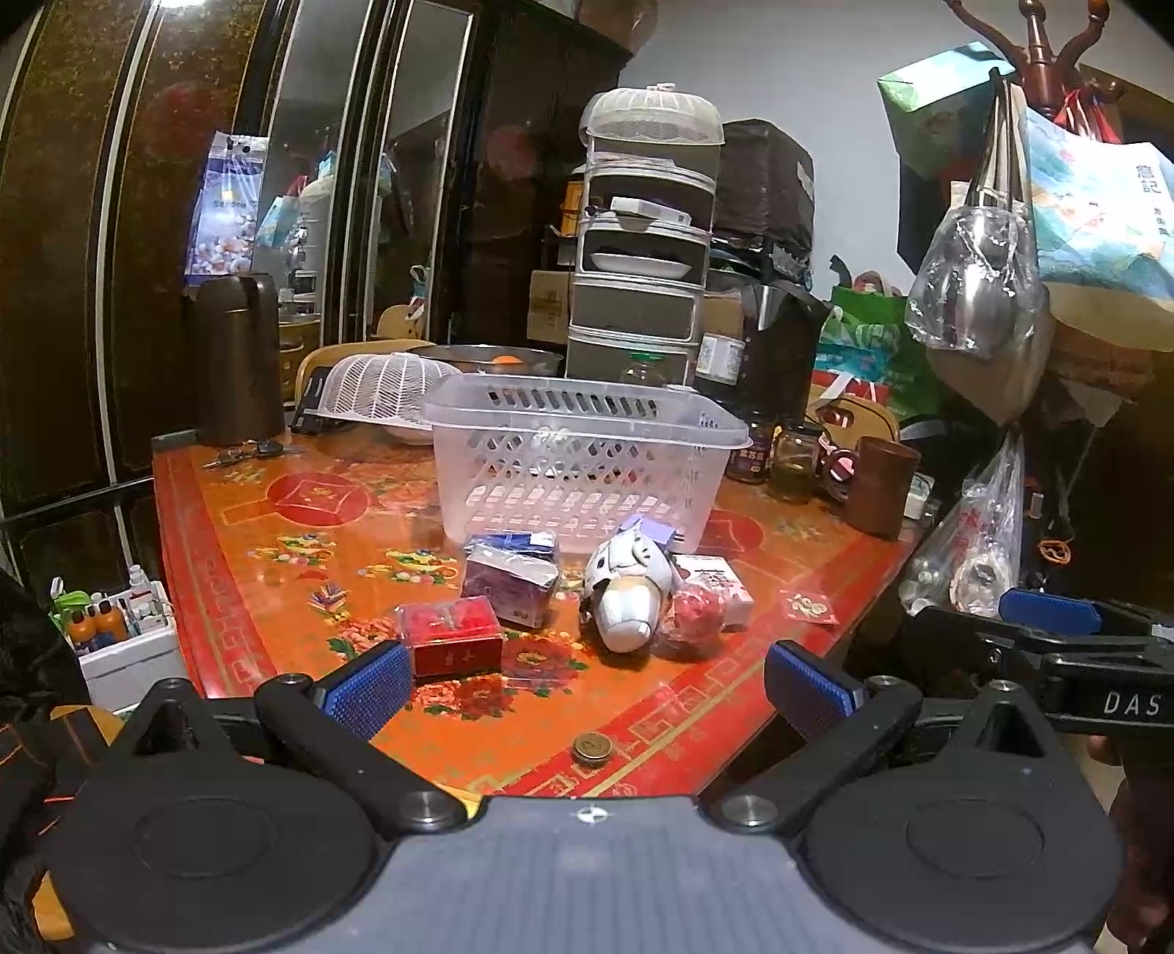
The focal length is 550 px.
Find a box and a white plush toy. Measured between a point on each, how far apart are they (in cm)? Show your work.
Box: at (458, 637), depth ≈ 31.3 cm
White plush toy: at (629, 577), depth ≈ 35.0 cm
Gap across the image ≈ 10.8 cm
Depth gap = 35.0 - 31.3 = 3.7 cm
Total distance = √(gap across the image² + depth gap²) = √(10.8² + 3.7²) = 11.4 cm
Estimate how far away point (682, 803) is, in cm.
6.1
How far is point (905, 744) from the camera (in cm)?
8.3
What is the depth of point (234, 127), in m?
0.785
